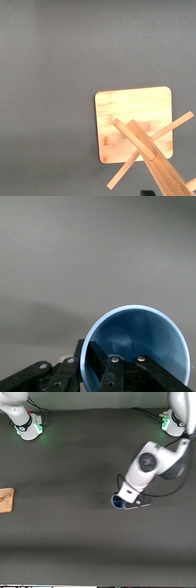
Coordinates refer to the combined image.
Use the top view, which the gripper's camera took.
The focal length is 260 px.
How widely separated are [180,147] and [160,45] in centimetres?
22.9

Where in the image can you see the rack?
(134, 122)

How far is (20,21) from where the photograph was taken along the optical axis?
0.544 metres

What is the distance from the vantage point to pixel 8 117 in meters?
0.567

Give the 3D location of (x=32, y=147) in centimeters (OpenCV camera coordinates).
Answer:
(-14.8, 11.1, 57.8)

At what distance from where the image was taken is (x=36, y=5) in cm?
54.2

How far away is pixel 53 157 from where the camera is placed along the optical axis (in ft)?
1.916

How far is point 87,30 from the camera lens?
55.4cm

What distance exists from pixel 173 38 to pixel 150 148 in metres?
0.277

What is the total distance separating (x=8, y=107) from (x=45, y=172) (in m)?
0.171

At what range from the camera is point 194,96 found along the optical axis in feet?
1.916

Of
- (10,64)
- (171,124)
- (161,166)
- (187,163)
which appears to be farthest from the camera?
(187,163)

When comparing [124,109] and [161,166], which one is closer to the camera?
[161,166]

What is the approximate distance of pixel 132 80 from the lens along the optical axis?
1.876ft

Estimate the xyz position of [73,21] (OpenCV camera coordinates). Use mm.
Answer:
(-51, -160, 550)

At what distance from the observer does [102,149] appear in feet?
1.900

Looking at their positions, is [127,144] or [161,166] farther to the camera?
[127,144]

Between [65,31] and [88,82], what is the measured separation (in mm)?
119
